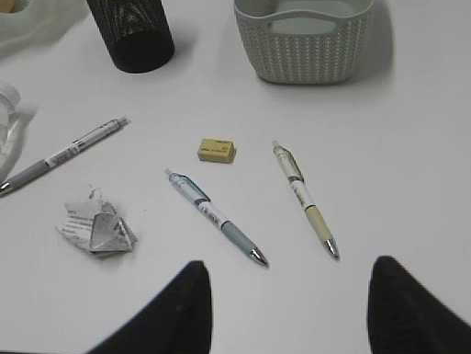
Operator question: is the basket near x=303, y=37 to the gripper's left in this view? no
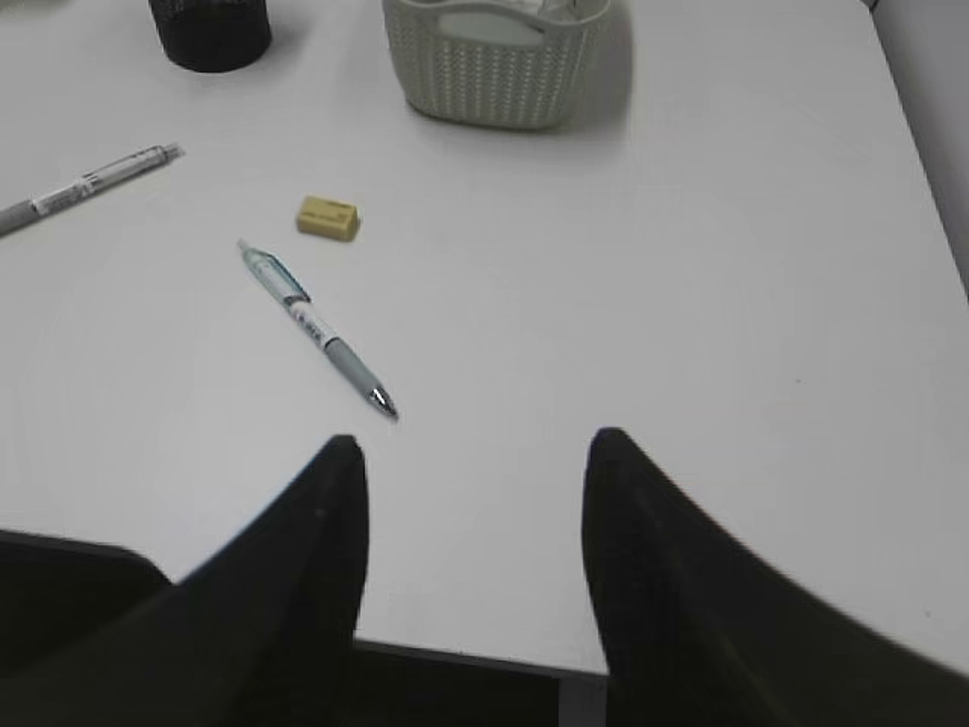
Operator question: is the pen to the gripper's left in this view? yes
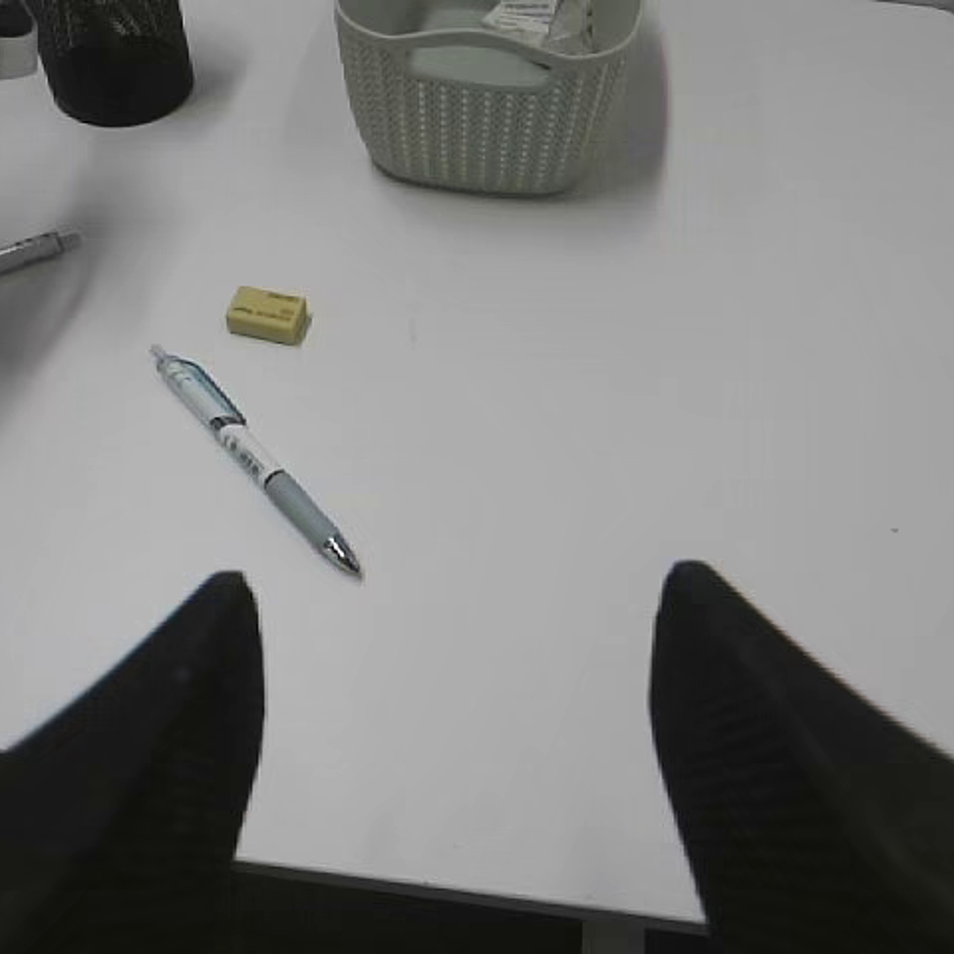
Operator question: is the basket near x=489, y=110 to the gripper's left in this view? no
